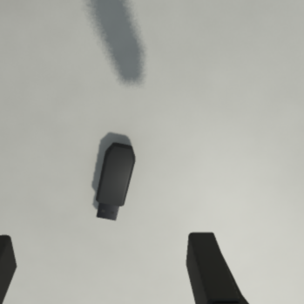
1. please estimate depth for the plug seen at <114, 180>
18.0 cm
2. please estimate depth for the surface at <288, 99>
17.3 cm
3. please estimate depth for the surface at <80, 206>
19.6 cm
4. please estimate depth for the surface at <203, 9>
15.2 cm
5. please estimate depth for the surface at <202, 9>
15.2 cm
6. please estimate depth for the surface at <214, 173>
19.0 cm
